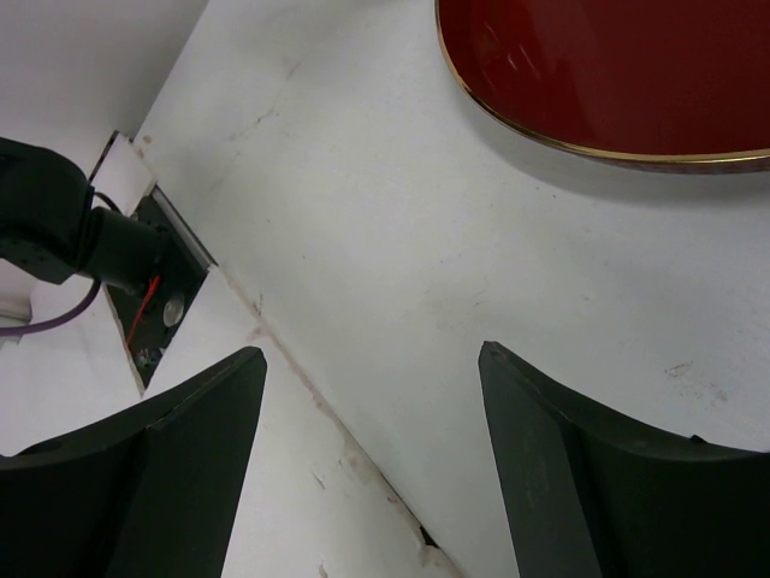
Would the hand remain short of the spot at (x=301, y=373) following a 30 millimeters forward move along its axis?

Yes.

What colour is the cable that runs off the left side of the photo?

Purple

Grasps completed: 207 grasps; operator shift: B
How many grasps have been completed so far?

207 grasps have been completed.

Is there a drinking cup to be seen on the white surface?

No, there is no cup in view.

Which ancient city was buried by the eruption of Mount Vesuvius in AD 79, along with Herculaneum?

Pompeii was buried by that eruption.

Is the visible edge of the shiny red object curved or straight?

Curved

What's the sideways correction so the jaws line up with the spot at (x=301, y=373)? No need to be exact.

46 millimeters left.

